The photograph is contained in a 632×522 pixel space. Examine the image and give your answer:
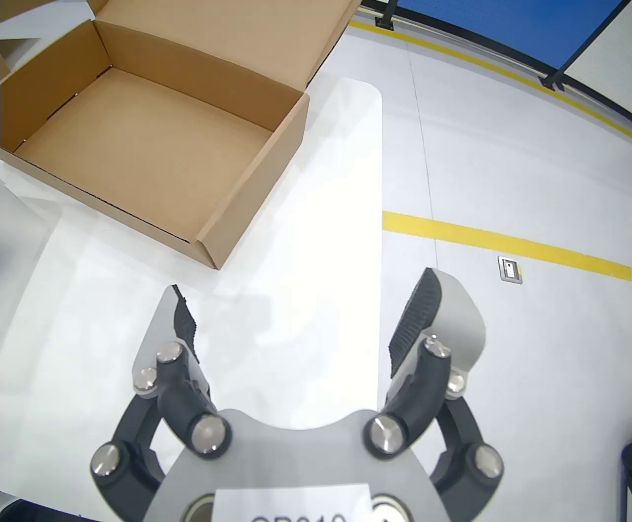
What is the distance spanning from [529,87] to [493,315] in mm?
1751

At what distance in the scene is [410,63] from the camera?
132.4 centimetres

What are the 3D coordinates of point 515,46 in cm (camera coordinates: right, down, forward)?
(143.2, -148.0, 143.8)

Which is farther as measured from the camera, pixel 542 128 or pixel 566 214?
pixel 542 128

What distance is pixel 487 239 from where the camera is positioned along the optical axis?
3.372 feet

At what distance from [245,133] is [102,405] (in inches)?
12.75

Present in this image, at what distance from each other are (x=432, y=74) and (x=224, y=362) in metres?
1.810

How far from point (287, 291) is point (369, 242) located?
0.110m

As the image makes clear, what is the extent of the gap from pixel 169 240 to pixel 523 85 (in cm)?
236.6

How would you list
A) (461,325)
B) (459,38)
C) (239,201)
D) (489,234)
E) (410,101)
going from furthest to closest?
(459,38)
(410,101)
(489,234)
(239,201)
(461,325)

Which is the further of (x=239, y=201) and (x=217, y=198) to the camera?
(x=217, y=198)

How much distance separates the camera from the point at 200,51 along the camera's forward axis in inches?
10.42

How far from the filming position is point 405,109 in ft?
3.912

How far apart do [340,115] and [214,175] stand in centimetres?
20.3

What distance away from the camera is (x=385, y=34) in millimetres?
1407

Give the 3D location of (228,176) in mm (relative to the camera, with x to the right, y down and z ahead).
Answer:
(-99, -98, 284)

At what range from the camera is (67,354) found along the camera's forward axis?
0.662 ft

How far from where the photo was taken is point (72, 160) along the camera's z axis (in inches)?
10.64

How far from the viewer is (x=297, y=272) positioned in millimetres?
254

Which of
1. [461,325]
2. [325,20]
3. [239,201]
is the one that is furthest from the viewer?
[325,20]

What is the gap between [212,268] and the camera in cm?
24.4

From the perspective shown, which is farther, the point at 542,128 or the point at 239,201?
the point at 542,128

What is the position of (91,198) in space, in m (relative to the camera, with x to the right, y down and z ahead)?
(-0.200, -0.055, 0.208)
